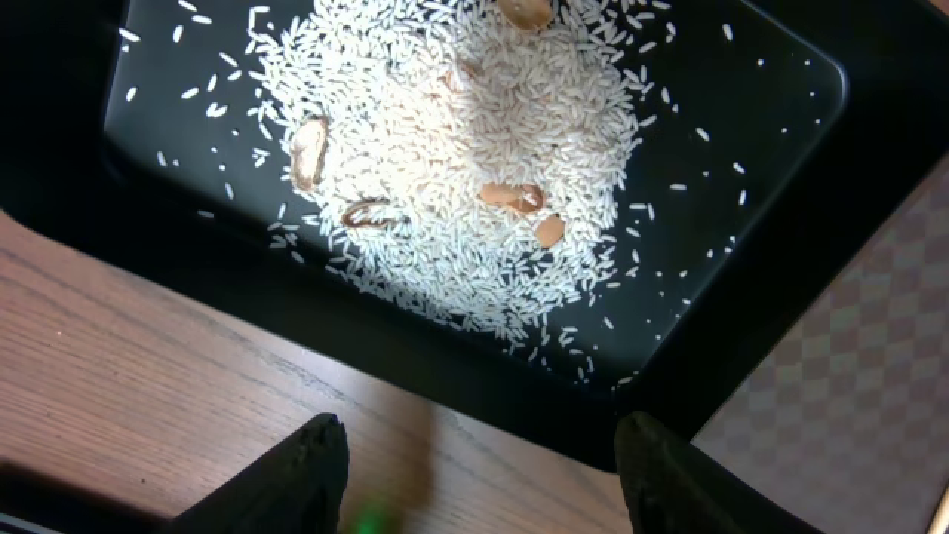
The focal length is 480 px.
planar TCP move to the black tray at (91,193) (centimeters) ... 14.6 to the left and 1.8 up
measured depth of the black tray at (91,193) (centimeters) ... 18.1
